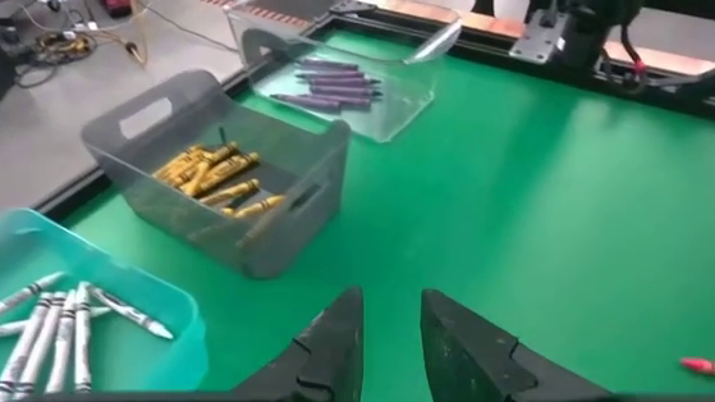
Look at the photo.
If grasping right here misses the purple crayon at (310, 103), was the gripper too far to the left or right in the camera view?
right
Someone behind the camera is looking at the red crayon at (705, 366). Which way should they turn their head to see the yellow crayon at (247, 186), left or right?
left
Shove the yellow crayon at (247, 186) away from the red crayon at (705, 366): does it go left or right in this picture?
left
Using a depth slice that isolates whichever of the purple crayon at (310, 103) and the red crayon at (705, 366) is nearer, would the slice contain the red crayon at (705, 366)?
yes
